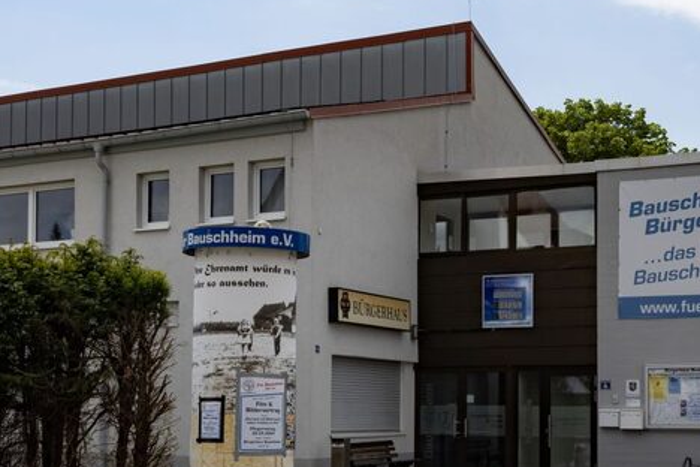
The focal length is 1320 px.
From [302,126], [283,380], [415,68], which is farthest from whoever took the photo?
[415,68]

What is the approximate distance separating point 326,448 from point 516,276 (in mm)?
5368

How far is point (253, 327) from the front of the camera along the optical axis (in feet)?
46.2

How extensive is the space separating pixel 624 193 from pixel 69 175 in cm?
994

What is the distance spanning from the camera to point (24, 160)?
2449cm

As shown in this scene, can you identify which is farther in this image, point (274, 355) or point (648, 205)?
point (648, 205)

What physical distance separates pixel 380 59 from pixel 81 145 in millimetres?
6609

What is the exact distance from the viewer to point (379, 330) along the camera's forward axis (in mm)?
23017

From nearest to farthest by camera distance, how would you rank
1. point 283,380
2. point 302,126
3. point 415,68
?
point 283,380, point 302,126, point 415,68

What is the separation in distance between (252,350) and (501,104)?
16352 mm

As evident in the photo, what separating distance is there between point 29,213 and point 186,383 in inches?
219

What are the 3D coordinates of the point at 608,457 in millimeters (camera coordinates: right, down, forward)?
(4416, 3845, 22983)

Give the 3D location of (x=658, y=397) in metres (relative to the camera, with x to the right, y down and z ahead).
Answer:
(5.20, 2.77, 22.71)

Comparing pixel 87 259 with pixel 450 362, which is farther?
pixel 450 362

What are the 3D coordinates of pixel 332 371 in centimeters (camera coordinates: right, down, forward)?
(-28, 225, 2147)

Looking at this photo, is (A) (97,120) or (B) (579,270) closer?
(B) (579,270)

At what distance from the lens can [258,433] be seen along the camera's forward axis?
1384cm

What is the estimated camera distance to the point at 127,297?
646 inches

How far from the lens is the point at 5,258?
52.8 ft

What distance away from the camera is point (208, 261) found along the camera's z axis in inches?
561

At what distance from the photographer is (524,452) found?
2409 centimetres

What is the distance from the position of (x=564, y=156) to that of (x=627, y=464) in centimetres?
1996

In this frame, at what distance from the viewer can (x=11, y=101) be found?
3176 cm
